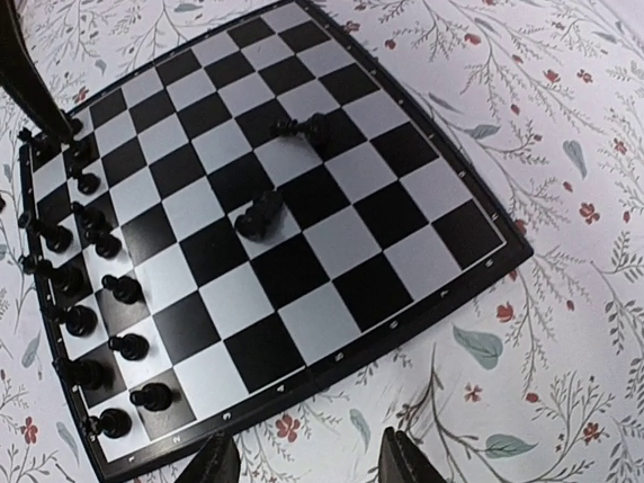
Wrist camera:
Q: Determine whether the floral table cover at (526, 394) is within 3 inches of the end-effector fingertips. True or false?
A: false
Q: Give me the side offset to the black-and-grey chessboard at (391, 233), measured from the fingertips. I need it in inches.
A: right 1.9
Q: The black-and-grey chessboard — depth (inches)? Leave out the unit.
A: 8.0
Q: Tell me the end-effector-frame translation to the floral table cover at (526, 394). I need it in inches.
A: right 4.9, down 2.4, forward 2.6
